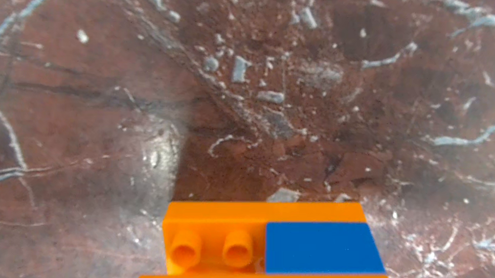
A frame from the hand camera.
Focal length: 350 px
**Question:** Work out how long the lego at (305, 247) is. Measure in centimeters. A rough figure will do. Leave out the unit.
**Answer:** 3

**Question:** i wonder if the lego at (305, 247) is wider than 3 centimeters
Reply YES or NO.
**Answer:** NO

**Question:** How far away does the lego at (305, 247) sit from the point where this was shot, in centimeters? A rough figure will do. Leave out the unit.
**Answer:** 9

